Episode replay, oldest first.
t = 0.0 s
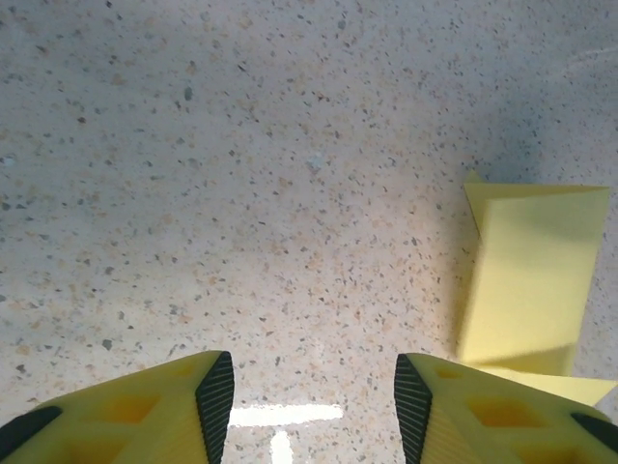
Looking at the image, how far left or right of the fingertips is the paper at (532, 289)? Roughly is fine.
The lateral shift required before the jaws line up with the paper at (532, 289) is 0.13m to the right.

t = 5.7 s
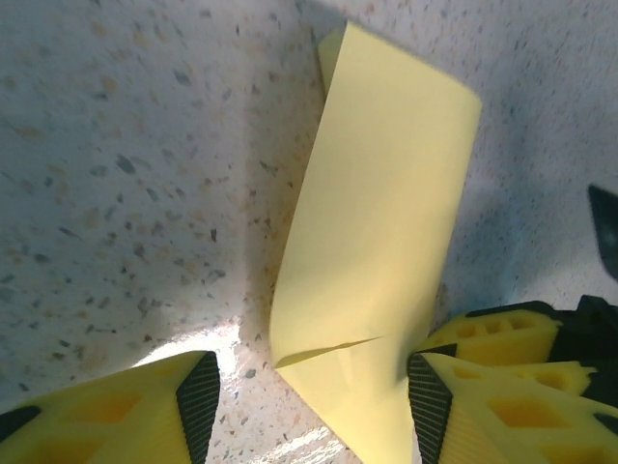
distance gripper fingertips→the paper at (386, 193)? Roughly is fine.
The separation between the fingertips and the paper at (386, 193) measures 0.07m.

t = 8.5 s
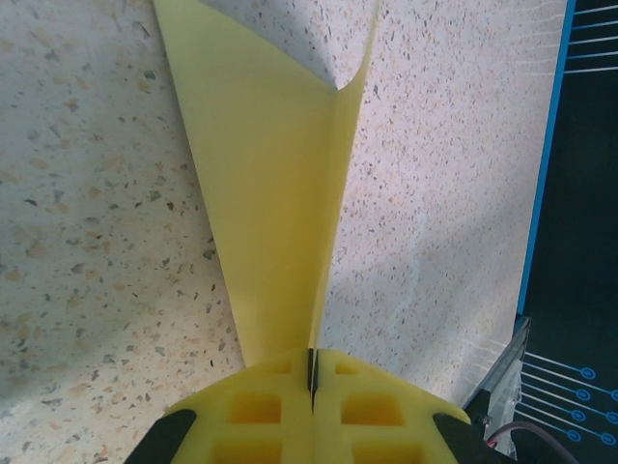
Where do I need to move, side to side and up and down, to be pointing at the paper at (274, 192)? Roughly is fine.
The alignment correction needed for the paper at (274, 192) in the gripper's own frame is 0.01m to the left and 0.02m up.

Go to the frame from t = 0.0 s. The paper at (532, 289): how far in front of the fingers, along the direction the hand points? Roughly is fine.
Along the gripper's pointing direction, the paper at (532, 289) lies ahead of the fingertips by 0.11m.

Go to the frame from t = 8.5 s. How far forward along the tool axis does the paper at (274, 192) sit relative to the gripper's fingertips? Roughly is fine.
Only counting the approach direction, the paper at (274, 192) is forward of the fingertip plane by 0.06m.

